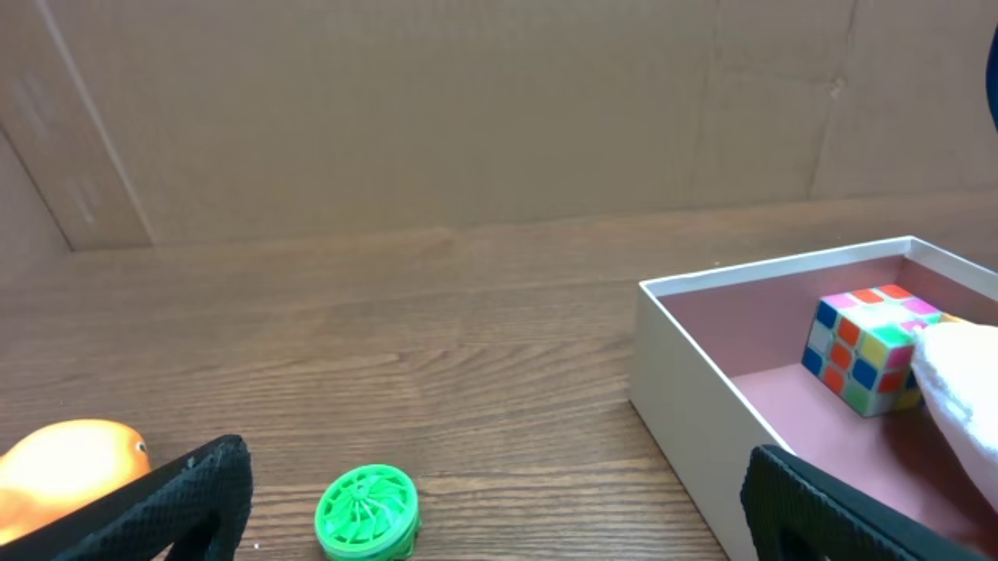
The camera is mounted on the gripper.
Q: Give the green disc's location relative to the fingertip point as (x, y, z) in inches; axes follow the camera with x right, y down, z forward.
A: [-2.5, 3.0, 6.1]
